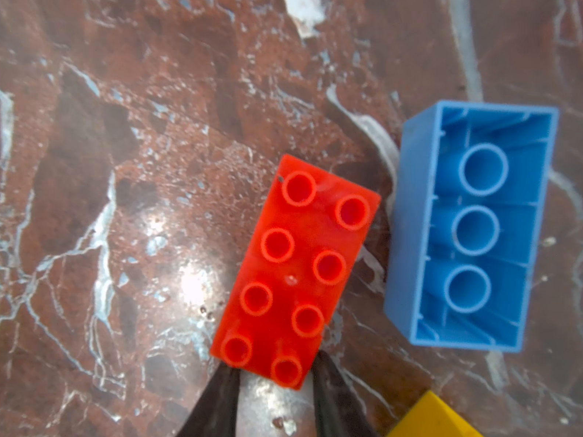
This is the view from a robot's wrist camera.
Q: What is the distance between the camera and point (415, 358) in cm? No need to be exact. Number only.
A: 10
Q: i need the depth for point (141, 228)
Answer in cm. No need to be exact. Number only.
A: 9
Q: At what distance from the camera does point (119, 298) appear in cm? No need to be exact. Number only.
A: 9
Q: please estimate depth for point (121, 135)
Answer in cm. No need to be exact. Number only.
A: 9
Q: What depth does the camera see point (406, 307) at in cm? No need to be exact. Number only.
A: 8
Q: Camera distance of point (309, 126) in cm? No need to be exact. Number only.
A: 9
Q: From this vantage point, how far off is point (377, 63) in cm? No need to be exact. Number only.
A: 9
